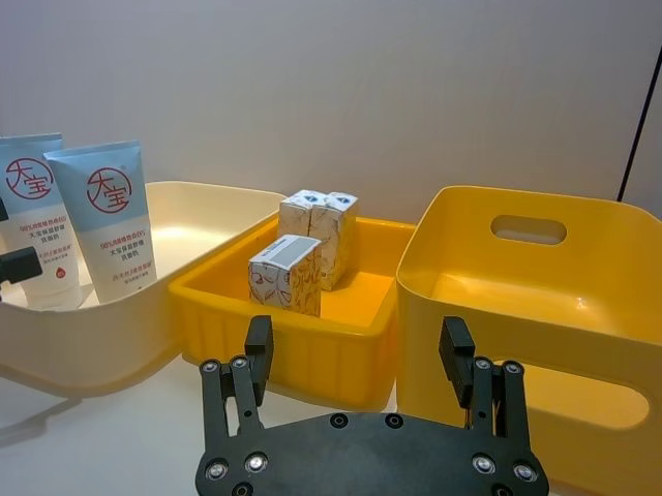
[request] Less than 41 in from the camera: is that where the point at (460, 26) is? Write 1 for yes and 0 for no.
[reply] 1
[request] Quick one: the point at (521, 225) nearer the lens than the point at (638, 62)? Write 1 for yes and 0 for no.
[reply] 0
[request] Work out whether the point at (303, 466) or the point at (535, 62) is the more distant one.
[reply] the point at (535, 62)
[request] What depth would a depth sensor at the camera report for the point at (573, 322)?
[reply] 16.9 in
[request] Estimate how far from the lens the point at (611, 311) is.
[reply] 16.7 in
